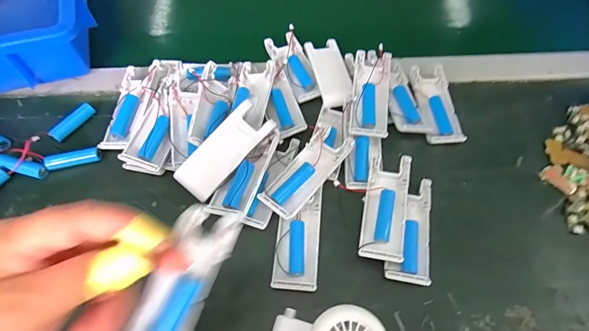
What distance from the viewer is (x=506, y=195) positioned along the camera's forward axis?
354mm

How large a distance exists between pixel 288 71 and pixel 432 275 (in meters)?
0.272

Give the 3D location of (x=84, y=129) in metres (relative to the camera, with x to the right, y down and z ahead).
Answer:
(-0.231, -0.039, 0.394)

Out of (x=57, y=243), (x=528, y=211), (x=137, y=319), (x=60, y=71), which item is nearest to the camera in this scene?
(x=57, y=243)

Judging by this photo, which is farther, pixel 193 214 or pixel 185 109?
pixel 185 109

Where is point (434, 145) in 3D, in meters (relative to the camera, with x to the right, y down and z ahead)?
(0.156, -0.022, 0.388)

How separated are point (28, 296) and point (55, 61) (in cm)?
31.7

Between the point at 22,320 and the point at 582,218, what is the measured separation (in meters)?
0.446

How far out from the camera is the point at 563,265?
0.325 meters

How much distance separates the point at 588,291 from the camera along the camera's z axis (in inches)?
12.34

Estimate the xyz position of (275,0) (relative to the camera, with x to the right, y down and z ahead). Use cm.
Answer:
(-4.3, -38.5, 83.2)

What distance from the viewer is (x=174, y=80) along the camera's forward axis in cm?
37.0

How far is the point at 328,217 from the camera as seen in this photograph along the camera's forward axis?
1.124 ft

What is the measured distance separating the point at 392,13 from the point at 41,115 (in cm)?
78.2

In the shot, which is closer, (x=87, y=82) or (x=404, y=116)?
(x=404, y=116)

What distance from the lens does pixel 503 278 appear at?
1.038 ft

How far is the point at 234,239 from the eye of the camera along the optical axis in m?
0.232

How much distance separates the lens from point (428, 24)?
2.862ft

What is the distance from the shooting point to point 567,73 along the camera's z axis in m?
0.430

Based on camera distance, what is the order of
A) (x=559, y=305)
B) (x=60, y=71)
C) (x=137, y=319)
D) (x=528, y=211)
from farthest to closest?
(x=60, y=71) > (x=528, y=211) > (x=559, y=305) > (x=137, y=319)

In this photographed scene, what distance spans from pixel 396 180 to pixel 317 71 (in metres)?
0.165

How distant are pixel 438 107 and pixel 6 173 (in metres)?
0.454

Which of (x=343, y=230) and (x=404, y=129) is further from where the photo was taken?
(x=404, y=129)
